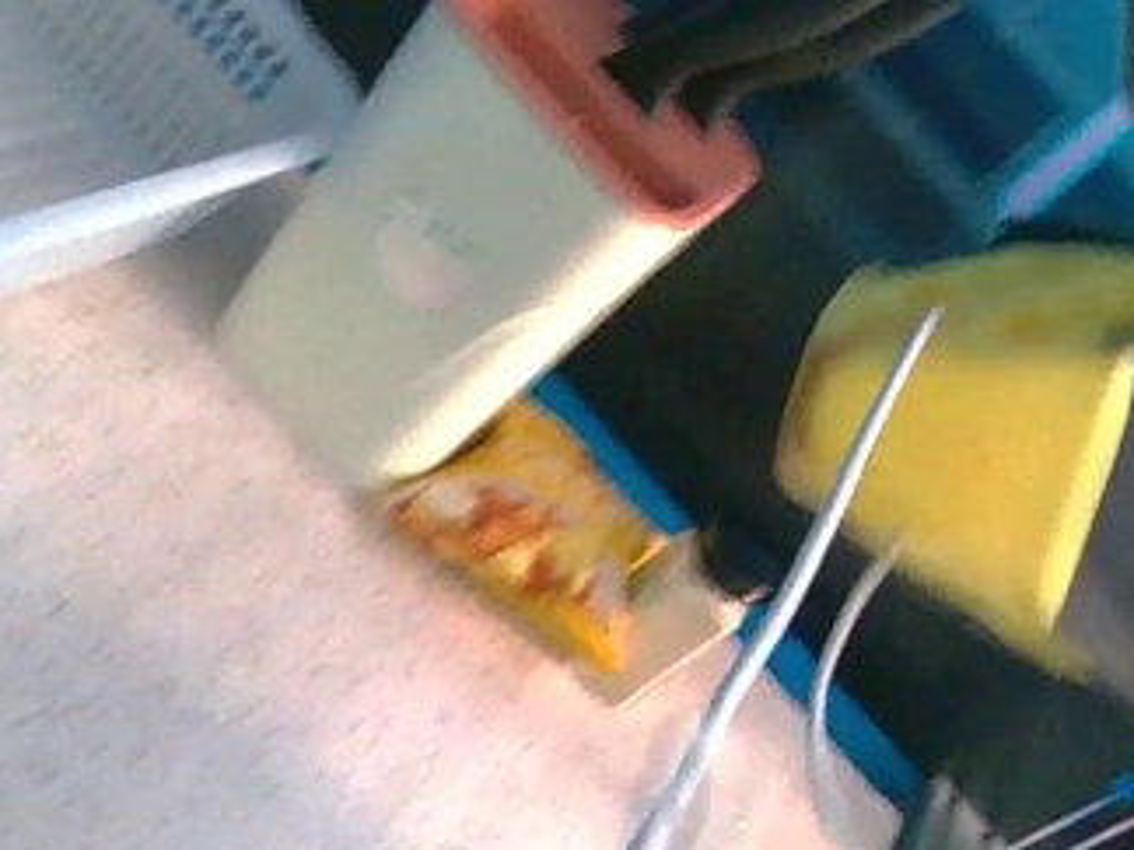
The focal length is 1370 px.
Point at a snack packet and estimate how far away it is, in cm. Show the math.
Pixel: (558, 568)
Opposite edges: (454, 454), (685, 658)
Size in pixels = sqrt((685 - 454)**2 + (658 - 454)**2) = 308 px
Real size ~ 14.1 cm
Depth = focal length * real size / size in pixels = 1370 * 14.1 / 308 = 62.7 cm
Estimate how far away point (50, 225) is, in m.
0.443
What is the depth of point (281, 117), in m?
0.617
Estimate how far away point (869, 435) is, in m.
0.161
